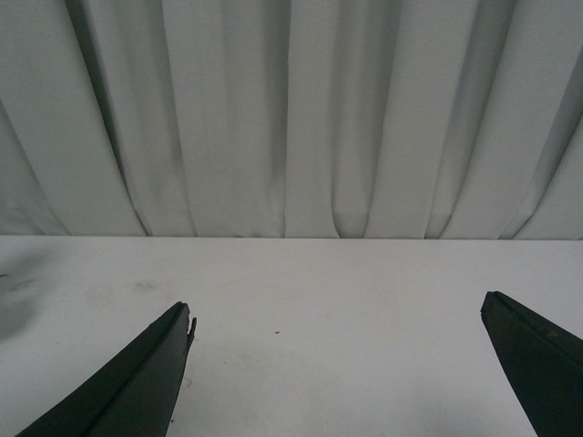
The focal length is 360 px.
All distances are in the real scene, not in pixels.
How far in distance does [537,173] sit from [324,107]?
32.4cm

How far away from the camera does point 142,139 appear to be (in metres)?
0.496

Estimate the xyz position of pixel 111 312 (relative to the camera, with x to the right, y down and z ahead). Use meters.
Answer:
(-0.233, 0.116, 0.466)

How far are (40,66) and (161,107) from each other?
0.480 ft

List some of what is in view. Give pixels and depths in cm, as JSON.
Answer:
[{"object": "white folded curtain", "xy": [291, 118], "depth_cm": 47.0}]

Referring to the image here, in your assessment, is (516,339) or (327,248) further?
(327,248)

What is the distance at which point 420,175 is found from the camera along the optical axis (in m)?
0.509

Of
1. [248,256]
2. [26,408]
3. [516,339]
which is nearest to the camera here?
[516,339]

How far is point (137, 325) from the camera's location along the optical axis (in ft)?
1.465

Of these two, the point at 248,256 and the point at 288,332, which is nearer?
the point at 288,332

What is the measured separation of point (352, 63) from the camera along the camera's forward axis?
1.468 ft

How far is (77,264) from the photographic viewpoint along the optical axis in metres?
0.554

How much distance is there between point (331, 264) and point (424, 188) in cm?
17.5

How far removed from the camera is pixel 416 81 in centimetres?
43.3

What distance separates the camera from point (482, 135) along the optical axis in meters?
0.475

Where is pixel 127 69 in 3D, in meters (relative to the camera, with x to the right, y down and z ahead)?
(-0.203, -0.189, 0.442)

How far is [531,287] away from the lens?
1.641 feet

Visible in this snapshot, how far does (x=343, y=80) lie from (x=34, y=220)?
1.793 ft
